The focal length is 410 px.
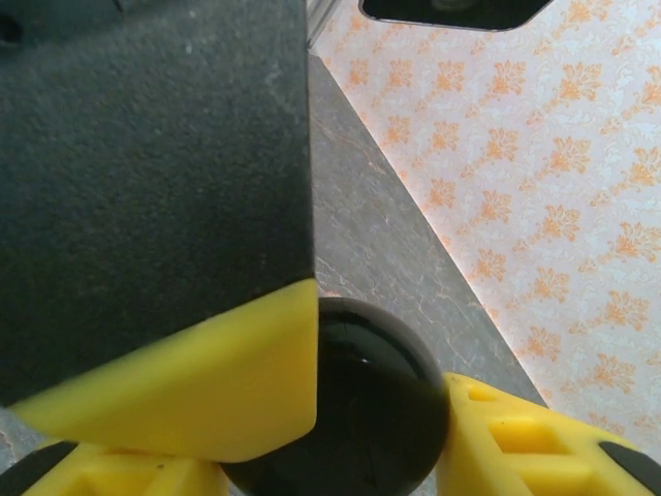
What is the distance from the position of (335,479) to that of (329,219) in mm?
475

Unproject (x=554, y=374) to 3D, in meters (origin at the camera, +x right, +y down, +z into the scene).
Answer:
(0.336, 0.199, 0.613)

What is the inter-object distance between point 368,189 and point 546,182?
0.850 ft

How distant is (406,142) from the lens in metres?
0.719

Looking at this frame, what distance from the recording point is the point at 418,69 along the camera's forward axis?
2.234 ft

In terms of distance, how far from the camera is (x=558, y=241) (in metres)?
0.581

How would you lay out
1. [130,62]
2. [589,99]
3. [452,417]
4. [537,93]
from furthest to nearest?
1. [537,93]
2. [589,99]
3. [452,417]
4. [130,62]

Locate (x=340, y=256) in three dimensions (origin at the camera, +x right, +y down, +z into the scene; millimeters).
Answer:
(7, 15, 514)

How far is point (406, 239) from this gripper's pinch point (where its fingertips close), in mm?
541

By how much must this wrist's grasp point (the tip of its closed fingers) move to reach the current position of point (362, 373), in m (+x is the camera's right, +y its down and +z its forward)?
(0.004, -0.012, -0.022)

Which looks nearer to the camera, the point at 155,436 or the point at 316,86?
the point at 155,436

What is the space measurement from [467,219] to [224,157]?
0.656m

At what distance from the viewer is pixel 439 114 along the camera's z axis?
669mm

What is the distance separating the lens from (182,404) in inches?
2.28

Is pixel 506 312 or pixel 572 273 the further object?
pixel 506 312

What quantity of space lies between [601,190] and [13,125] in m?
0.631

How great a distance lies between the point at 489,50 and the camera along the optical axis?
601 mm

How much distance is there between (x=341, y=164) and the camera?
2.063ft

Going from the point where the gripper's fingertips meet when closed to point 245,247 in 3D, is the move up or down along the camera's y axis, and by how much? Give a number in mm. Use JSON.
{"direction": "up", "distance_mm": 35}

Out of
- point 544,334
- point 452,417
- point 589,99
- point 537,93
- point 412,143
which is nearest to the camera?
point 452,417

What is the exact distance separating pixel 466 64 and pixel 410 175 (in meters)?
0.197

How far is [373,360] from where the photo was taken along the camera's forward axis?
0.072m

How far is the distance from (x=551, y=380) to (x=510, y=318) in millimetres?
108

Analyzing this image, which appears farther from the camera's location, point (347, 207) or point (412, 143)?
point (412, 143)

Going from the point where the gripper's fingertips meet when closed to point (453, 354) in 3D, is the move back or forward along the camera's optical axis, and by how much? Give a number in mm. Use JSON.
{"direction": "forward", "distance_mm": 447}

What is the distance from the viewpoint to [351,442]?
73 mm

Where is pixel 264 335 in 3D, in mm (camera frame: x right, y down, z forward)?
(-10, 13, 58)
